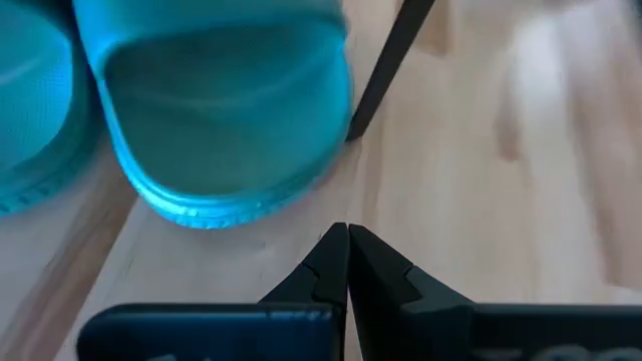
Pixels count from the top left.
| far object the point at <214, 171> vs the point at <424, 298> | point at <214, 171> |
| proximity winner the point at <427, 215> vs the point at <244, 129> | point at <244, 129> |
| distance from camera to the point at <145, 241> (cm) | 12 |
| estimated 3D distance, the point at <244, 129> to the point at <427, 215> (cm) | 10 |
